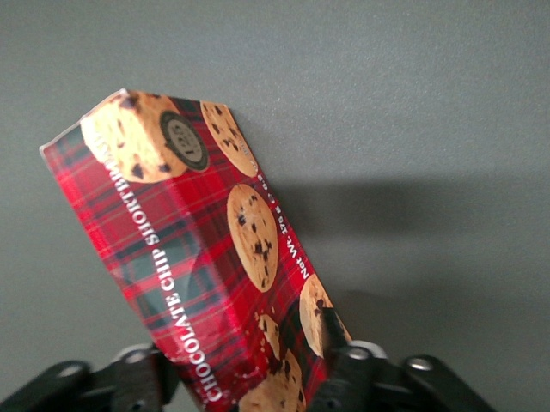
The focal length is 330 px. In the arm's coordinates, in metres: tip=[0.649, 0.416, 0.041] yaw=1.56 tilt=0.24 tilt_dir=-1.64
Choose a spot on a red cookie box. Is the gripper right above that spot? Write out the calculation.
Red cookie box: pixel (202, 275)
Going straight down, the gripper lands at: (252, 317)
Offset right in the image ≈ 0.002 m
Offset up in the image ≈ 0.040 m
Image right, in the arm's axes = (cos(yaw), sin(yaw)) = (cos(1.56), sin(1.56)) = (0.011, 1.000)
Image up, in the arm's axes = (-sin(yaw), cos(yaw)) = (-1.000, 0.011)
Move = offset right × image right + offset up × image up = 0.002 × (0.011, 1.000) + 0.040 × (-1.000, 0.011) = (-0.040, 0.002) m
Goal = tip + move = (0.649, 0.416) + (-0.040, 0.002) = (0.609, 0.418) m
Distance to move = √((-0.040)² + 0.002²) = 0.040 m
Lined up (within 0.02 m)? 0.040 ≥ 0.02, so no
